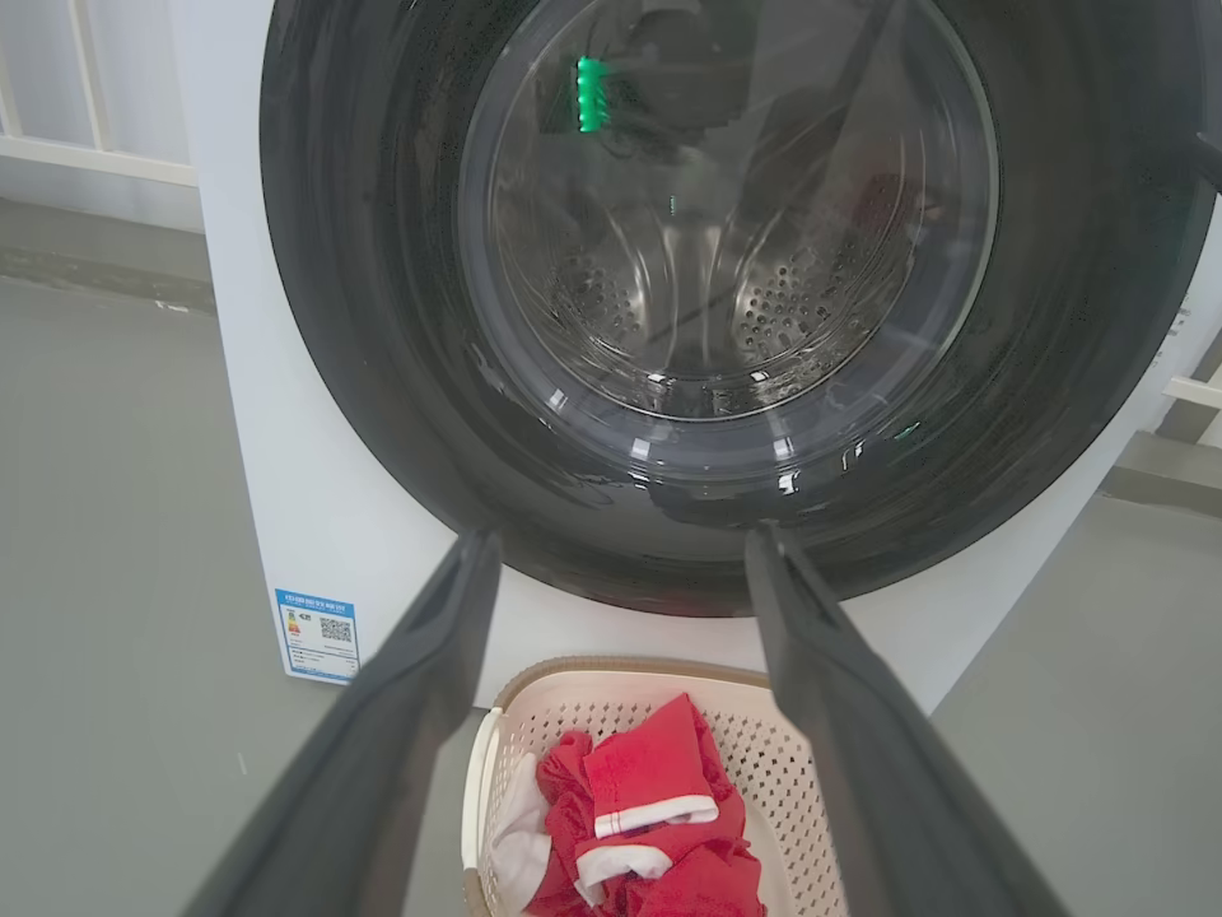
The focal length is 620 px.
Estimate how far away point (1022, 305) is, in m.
0.341
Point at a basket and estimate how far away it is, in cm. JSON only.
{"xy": [596, 668], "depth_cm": 52.3}
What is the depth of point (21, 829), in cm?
46.2
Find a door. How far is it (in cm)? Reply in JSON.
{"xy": [341, 256], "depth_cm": 33.9}
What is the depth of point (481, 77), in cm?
32.0
